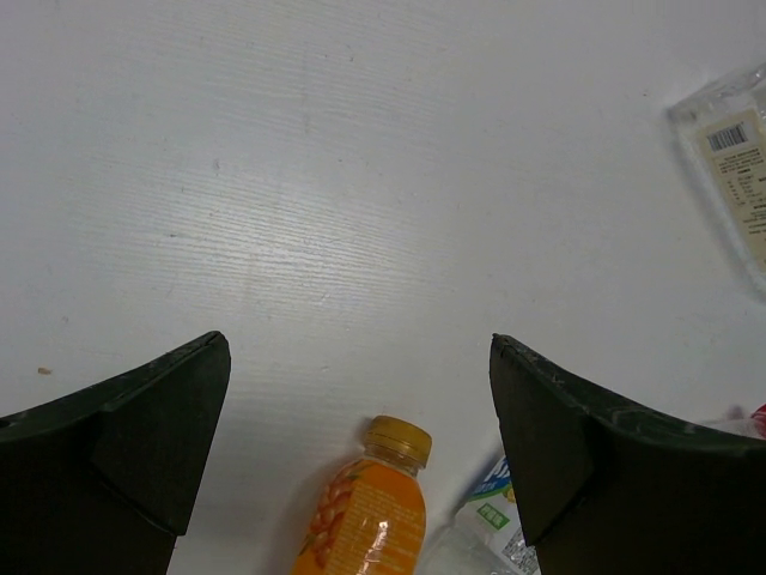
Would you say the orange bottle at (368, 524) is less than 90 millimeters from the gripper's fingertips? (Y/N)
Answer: N
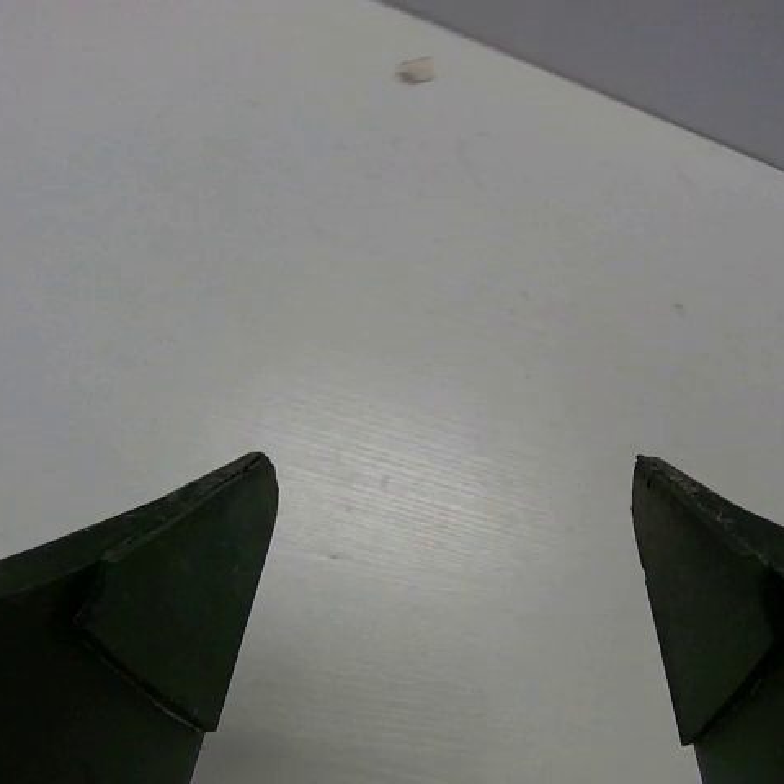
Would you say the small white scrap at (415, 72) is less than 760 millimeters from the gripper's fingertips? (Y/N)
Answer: Y
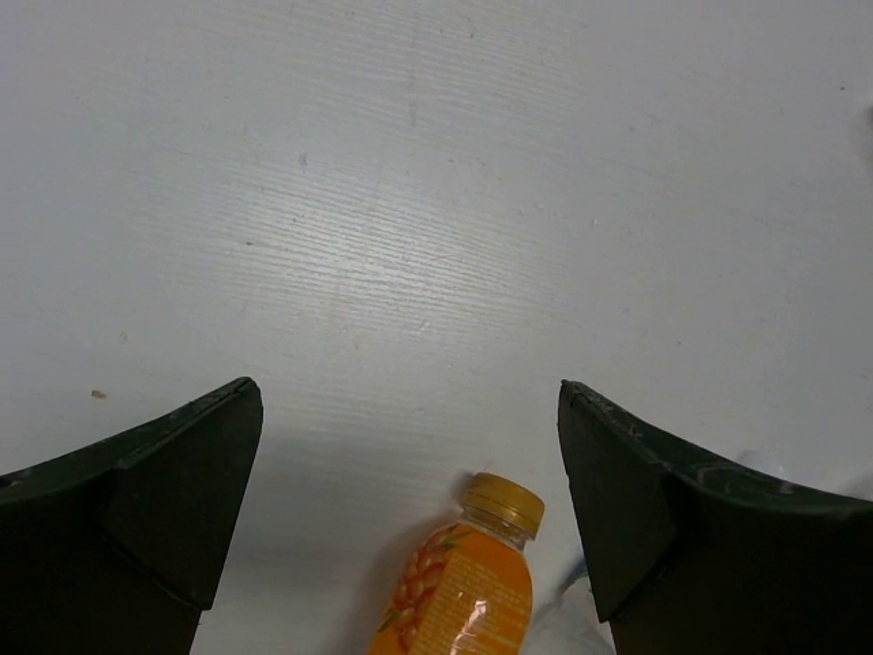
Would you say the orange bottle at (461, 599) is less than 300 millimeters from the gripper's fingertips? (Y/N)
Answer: Y
